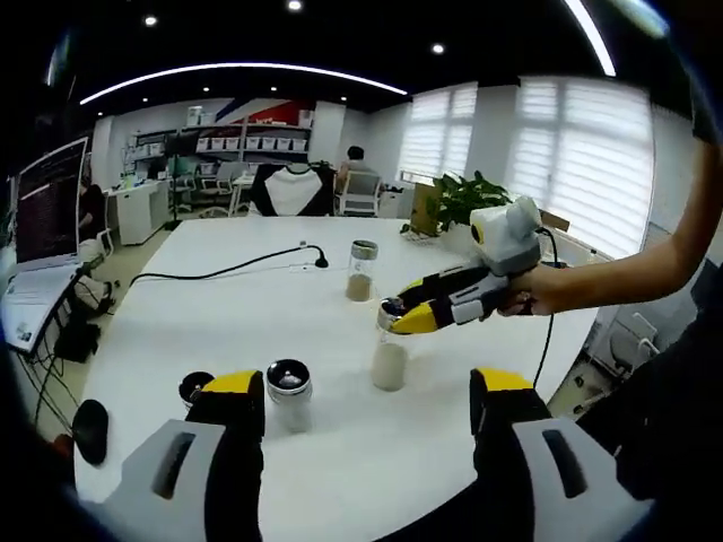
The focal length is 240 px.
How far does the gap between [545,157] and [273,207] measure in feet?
8.365

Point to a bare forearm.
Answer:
(639, 265)

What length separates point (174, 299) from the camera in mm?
374

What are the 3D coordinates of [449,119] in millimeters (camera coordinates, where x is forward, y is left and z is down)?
(2892, -1186, -2229)

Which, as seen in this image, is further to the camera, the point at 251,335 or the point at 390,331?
the point at 251,335

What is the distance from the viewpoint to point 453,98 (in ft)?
8.941

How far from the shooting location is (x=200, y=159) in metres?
3.556

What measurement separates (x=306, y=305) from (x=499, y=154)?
2840 mm

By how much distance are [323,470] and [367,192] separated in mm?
2911

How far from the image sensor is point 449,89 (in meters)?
2.766

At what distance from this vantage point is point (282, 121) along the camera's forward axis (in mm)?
4098

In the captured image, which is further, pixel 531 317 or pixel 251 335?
pixel 531 317

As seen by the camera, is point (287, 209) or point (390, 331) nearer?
point (390, 331)

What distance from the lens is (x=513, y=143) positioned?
6.788ft

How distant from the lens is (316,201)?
47.48 inches

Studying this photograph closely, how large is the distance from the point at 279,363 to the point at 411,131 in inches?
173.76

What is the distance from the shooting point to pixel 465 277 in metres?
0.280

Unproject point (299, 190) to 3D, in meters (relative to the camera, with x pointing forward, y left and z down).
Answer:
(1.191, 0.373, -0.421)
